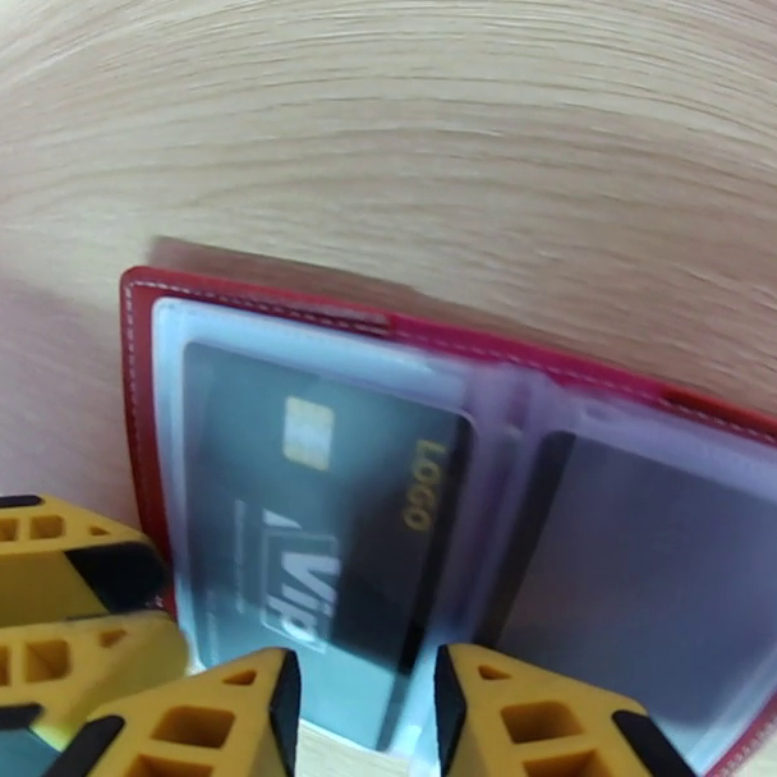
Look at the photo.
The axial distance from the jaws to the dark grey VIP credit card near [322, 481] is 0.7 in.
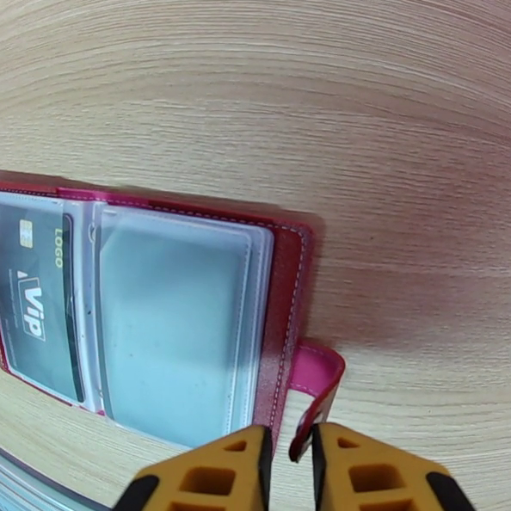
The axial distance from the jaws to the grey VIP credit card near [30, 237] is 2.0 in.
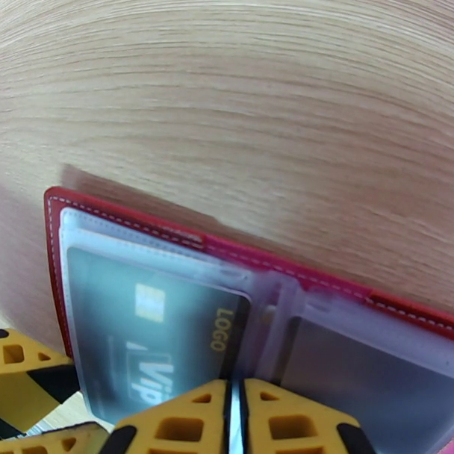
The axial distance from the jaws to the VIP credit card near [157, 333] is 0.3 in.
